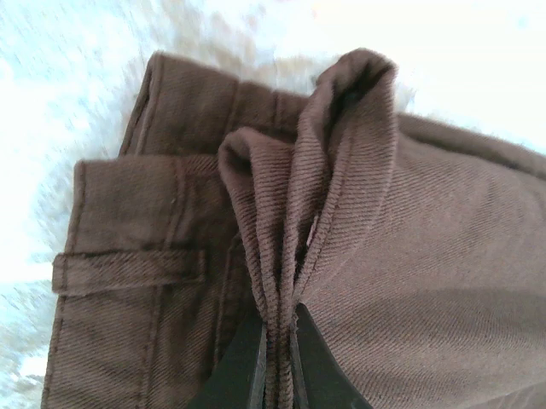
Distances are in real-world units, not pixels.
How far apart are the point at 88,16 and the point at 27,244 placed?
0.091 meters

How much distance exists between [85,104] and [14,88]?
0.075ft

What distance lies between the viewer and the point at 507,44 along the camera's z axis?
0.206 m

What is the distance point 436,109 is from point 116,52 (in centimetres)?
17.0

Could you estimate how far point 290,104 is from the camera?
0.135m

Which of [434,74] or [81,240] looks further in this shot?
[434,74]

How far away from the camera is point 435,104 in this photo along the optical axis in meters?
0.194

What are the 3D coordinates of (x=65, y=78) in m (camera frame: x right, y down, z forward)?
(-0.078, -0.049, 0.125)

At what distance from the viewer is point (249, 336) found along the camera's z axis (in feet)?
0.241

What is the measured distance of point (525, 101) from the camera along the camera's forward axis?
222 millimetres

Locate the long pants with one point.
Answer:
(341, 196)

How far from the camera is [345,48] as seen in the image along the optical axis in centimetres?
16.5

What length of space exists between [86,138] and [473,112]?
0.705ft

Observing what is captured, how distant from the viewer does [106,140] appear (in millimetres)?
134

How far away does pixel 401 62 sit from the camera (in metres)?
0.179

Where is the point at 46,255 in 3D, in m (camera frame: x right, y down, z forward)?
(-0.092, 0.019, 0.135)

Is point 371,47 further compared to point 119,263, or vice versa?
point 371,47

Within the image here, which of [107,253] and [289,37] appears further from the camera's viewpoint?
[289,37]
